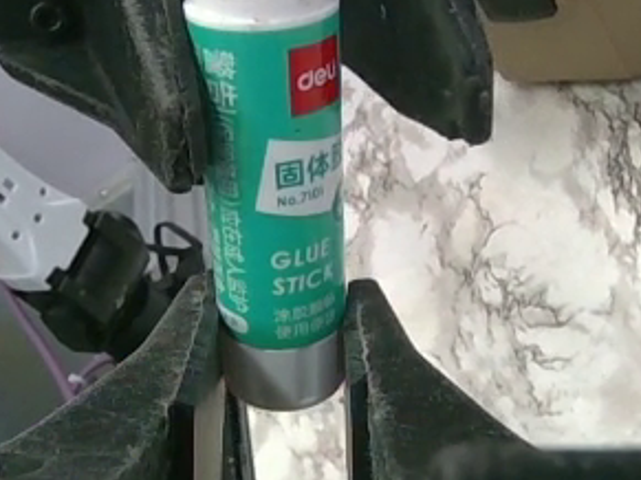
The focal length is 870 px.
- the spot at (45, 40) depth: 0.155 m
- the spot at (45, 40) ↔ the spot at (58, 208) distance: 0.447 m
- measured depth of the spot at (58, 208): 0.584 m
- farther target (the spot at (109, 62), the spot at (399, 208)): the spot at (399, 208)
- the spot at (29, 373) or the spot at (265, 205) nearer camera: the spot at (265, 205)
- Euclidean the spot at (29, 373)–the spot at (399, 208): 0.391 m
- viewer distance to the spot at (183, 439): 0.083 m
